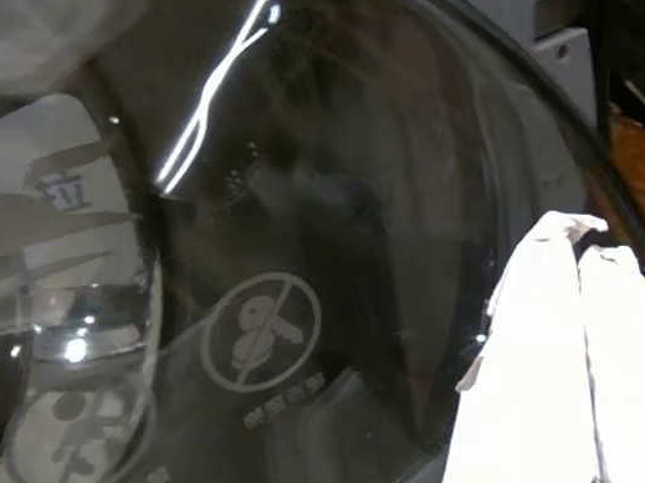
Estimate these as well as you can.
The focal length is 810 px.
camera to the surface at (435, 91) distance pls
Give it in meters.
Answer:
around 0.343 meters
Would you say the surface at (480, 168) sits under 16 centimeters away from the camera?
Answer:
no
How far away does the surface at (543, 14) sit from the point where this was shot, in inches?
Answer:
around 14.3 inches
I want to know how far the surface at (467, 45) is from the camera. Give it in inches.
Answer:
around 12.9 inches
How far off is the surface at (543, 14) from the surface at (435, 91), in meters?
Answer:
around 0.069 meters
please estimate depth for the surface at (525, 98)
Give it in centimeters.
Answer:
around 35.1 centimeters
